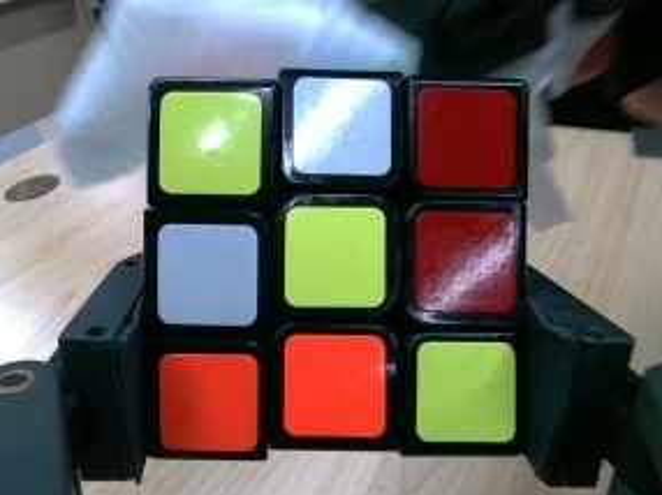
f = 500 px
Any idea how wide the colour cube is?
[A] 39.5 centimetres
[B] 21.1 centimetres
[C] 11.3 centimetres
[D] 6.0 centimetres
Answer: D
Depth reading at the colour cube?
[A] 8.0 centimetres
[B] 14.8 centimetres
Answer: A
